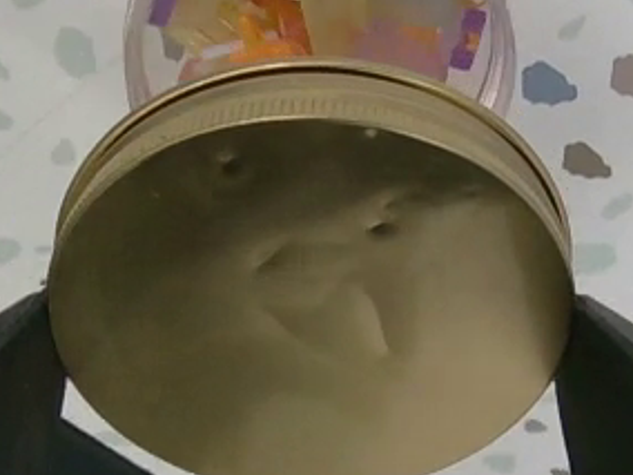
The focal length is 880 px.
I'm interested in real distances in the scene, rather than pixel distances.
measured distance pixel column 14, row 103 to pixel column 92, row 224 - 14.7 cm
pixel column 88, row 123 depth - 25.8 cm
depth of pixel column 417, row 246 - 12.7 cm
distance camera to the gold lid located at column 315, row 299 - 13.2 cm
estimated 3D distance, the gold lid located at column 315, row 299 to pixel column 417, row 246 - 1.8 cm
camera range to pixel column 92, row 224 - 12.2 cm
